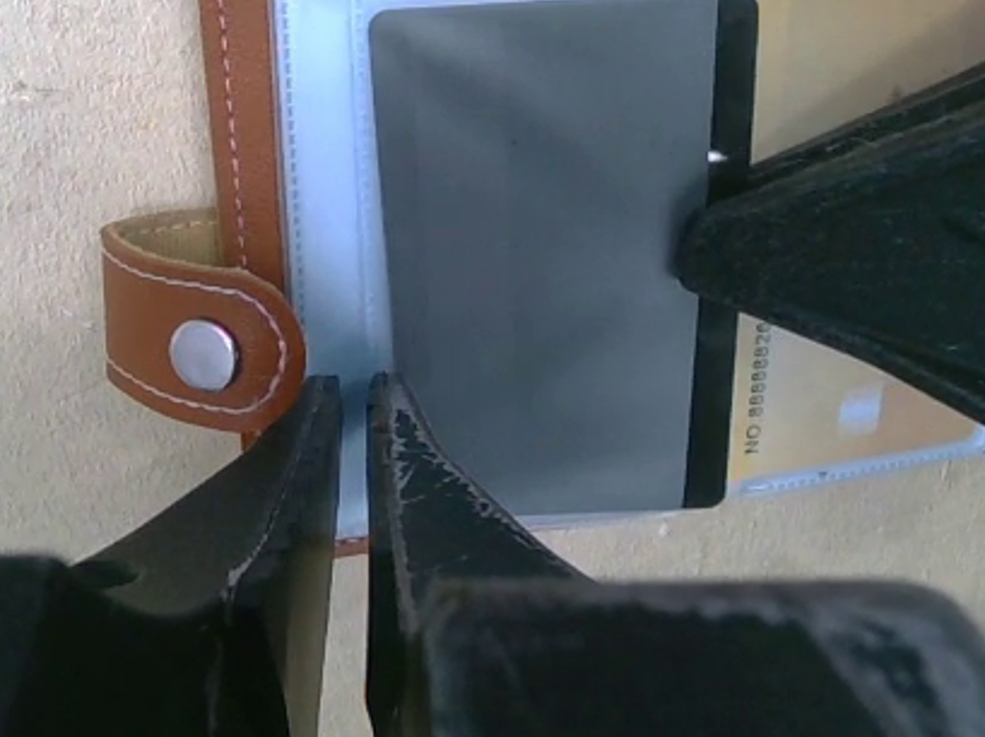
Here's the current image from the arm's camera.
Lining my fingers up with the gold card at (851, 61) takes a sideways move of 0.080 m right.
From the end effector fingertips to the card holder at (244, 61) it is 0.054 m.
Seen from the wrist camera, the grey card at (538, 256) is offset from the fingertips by 0.029 m right.
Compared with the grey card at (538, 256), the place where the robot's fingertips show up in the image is lower.
